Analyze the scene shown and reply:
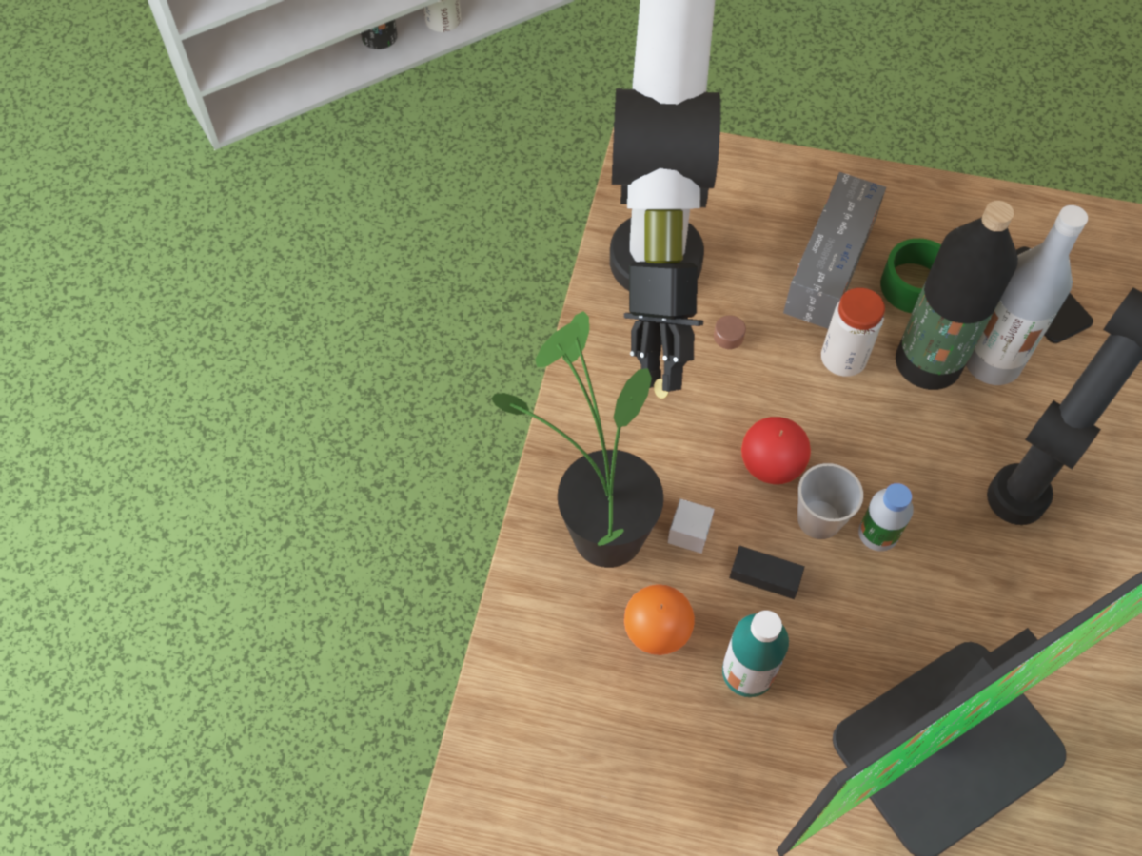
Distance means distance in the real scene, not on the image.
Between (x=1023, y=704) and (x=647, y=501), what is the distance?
0.48m

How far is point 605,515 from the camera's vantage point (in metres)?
1.41

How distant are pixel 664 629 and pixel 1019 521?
470 mm

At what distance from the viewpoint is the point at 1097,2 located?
114.70 inches

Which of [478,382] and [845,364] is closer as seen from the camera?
[845,364]

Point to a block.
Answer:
(690,525)

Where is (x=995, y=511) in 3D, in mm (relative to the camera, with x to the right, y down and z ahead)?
(520, 102, 1518)

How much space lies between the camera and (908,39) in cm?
285.7

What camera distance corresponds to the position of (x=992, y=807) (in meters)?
1.35

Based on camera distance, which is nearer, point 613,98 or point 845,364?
point 845,364

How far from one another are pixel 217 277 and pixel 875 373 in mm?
1466

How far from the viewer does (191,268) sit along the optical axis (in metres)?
2.55

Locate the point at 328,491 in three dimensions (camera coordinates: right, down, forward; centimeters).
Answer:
(-45.0, 11.7, 230.3)

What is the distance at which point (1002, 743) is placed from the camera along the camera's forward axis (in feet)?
4.53

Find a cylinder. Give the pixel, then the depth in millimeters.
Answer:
[729, 332], 1628 millimeters

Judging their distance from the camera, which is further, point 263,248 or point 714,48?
point 714,48

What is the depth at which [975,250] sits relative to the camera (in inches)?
54.75

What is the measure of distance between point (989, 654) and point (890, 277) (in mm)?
647

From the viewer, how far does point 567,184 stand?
2.65 m
